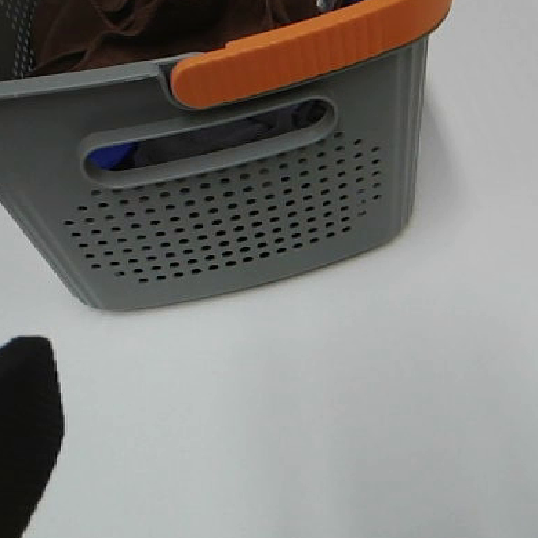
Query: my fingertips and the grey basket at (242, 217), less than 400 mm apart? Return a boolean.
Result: true
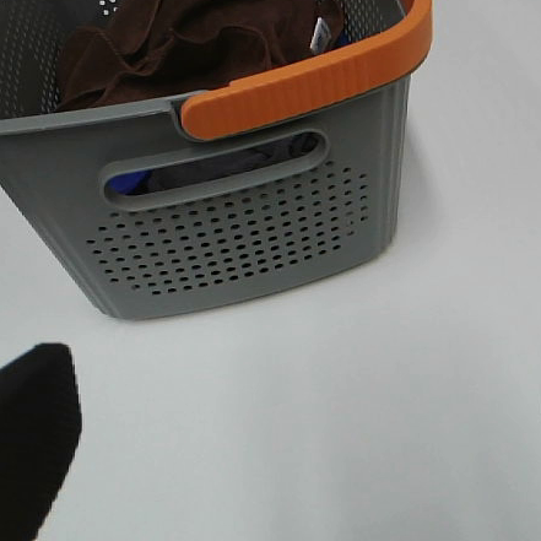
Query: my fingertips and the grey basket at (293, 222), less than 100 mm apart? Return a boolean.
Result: false
